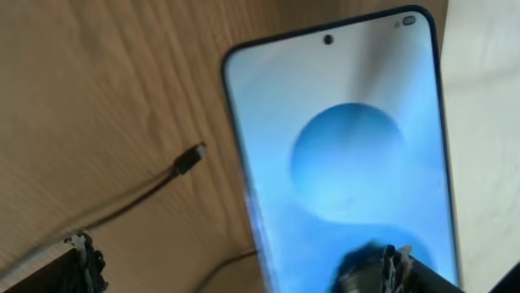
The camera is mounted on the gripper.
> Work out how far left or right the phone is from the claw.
Right: 31 mm.
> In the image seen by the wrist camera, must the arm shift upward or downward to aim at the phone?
Up.
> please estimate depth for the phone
Approx. 134 mm.
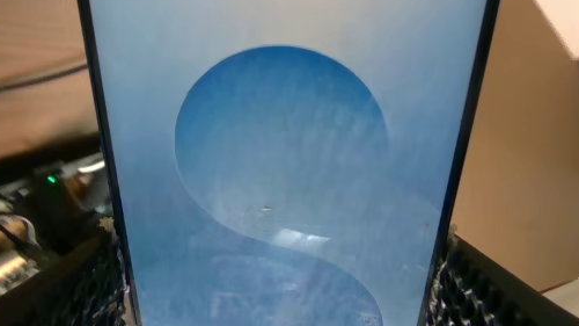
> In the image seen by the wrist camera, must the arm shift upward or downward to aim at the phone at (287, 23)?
Up.
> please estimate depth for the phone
Approx. 71 mm.
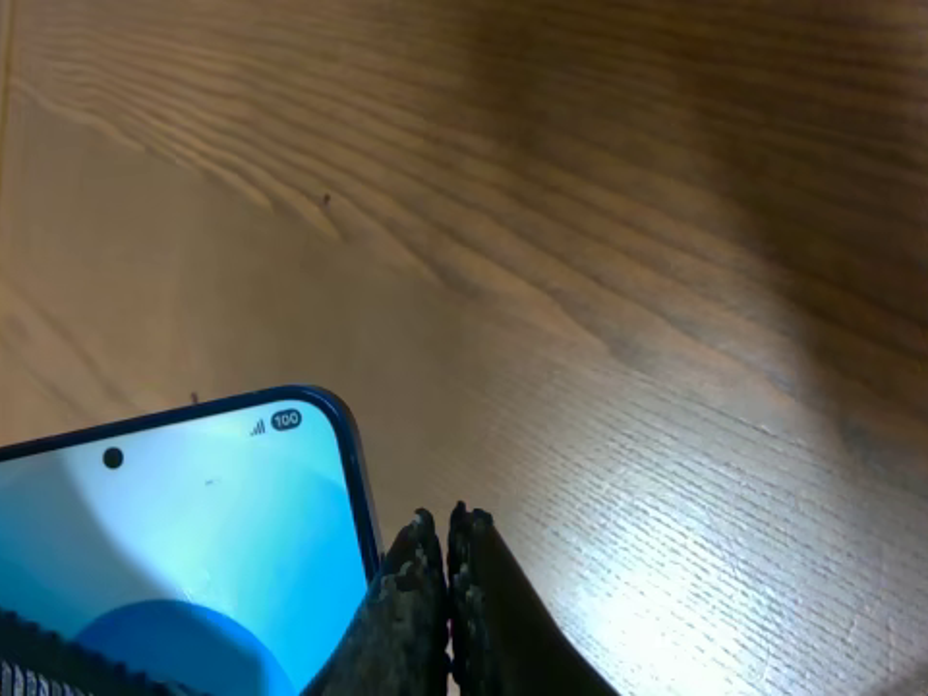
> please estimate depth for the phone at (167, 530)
Approx. 99 mm.
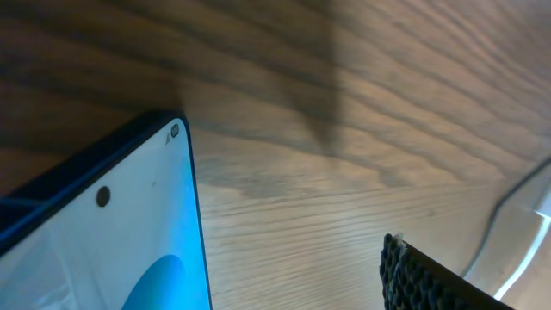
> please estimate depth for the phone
Approx. 42 mm.
